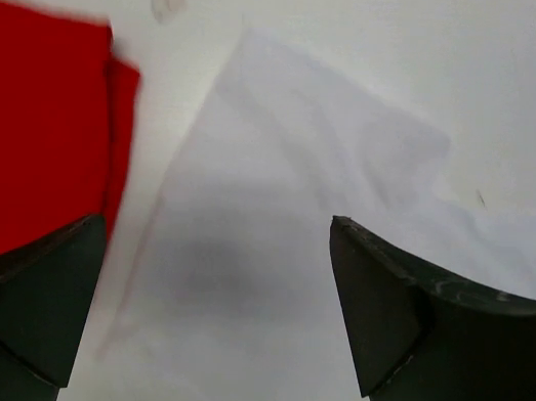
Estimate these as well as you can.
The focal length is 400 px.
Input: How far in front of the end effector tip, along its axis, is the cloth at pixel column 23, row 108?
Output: ~12 centimeters
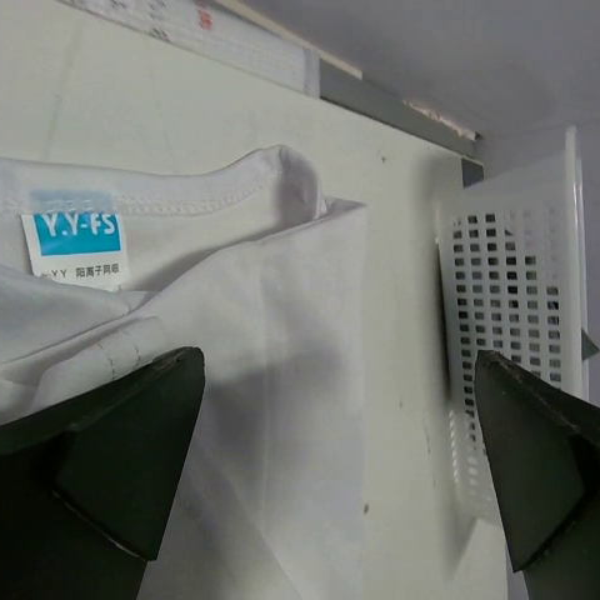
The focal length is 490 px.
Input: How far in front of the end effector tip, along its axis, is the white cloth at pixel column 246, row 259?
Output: ~3 centimeters
